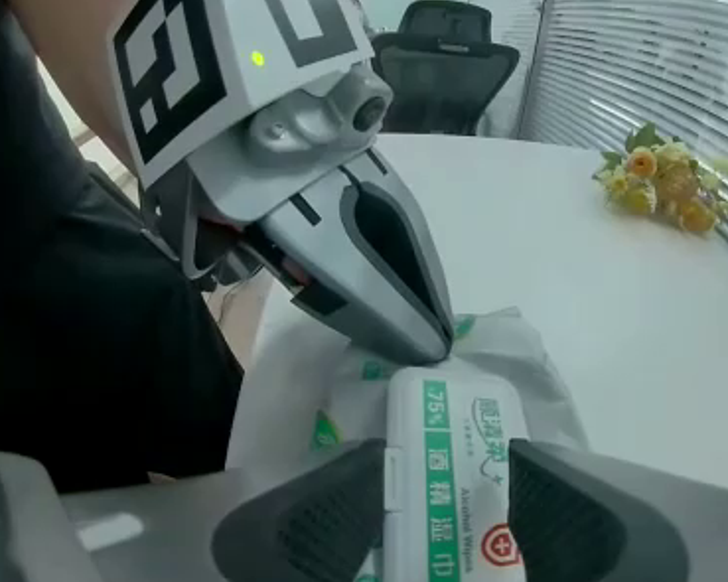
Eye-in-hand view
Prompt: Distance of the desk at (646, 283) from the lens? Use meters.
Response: 0.218

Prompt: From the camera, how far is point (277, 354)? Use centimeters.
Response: 20.6

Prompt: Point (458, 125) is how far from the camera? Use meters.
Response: 1.214

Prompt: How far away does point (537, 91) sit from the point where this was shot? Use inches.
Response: 34.8

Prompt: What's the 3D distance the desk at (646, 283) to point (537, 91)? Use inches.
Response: 42.2

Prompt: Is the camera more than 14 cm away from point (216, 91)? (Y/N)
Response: N

